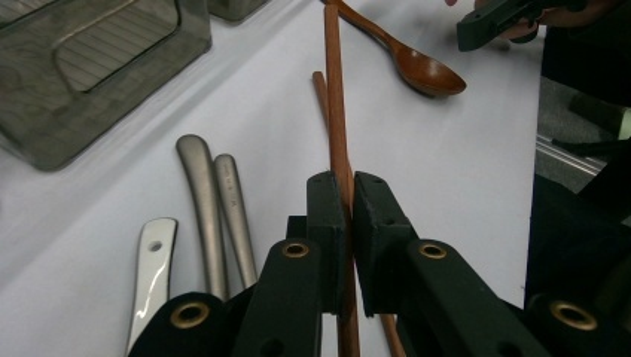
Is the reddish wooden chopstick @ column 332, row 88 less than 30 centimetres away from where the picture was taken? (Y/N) Y
